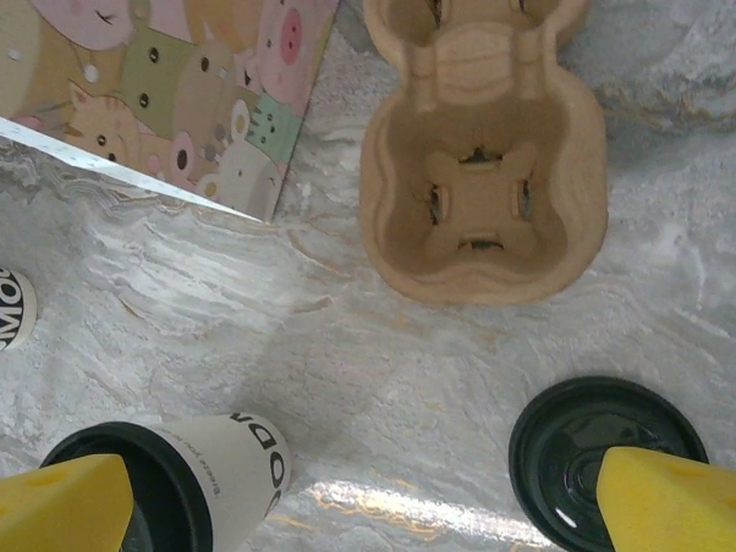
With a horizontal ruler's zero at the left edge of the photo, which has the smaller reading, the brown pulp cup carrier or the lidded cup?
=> the lidded cup
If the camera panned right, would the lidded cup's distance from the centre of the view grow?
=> yes
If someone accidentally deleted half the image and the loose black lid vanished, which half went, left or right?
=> right
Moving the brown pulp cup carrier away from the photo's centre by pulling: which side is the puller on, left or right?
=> right
